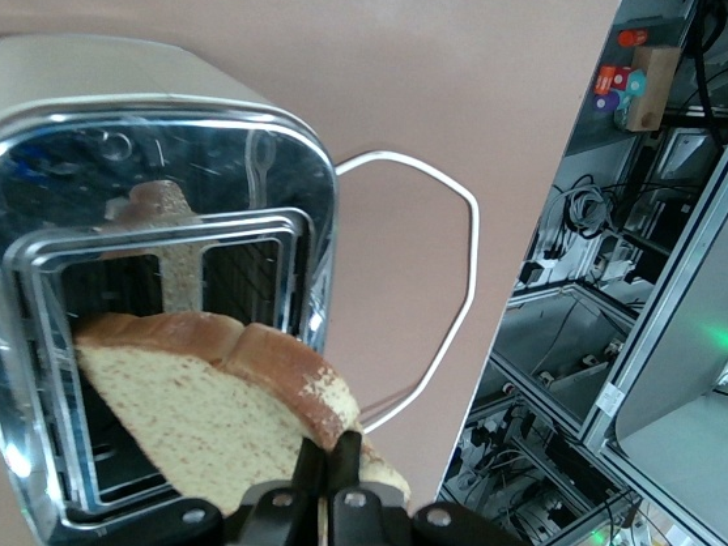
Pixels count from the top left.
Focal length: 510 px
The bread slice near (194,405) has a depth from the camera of 18.2 cm.
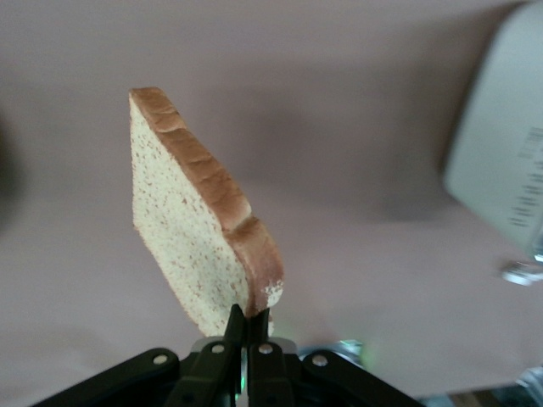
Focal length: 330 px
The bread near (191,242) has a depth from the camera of 16.5 cm.
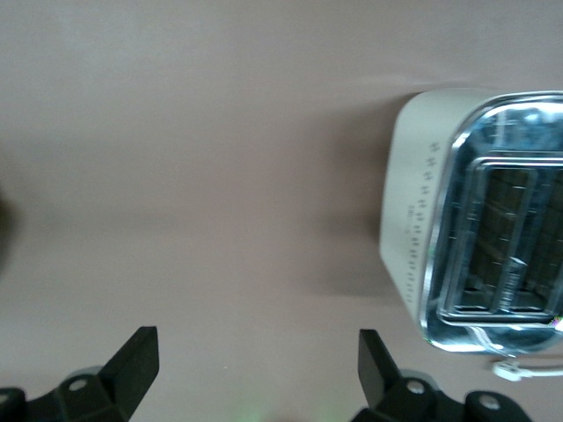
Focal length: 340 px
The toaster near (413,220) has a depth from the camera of 34.0 cm.
